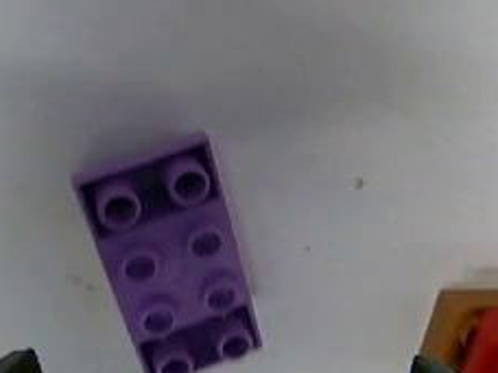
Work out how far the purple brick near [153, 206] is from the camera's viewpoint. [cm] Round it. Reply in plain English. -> Measured from the camera, the purple brick near [153, 206] is 19 cm away.
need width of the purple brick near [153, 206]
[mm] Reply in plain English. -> The real width of the purple brick near [153, 206] is roughly 30 mm.
